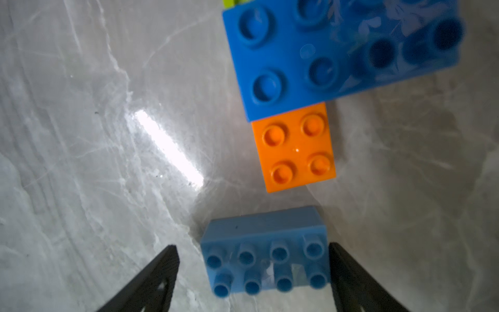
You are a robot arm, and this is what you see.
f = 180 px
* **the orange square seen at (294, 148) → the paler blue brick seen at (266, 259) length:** 5 cm
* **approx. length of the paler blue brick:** 6 cm
